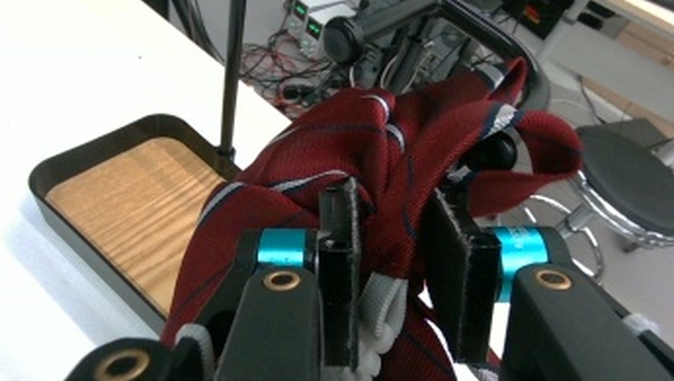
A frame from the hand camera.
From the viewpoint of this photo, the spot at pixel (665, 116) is 151.7 cm away.
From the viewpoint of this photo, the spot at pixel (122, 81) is 34.3 cm away.
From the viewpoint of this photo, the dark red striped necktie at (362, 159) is 10.9 cm away.
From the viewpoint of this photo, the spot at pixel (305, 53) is 159.2 cm away.
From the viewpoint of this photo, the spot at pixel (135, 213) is 25.9 cm away.
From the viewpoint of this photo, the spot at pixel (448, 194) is 9.4 cm away.
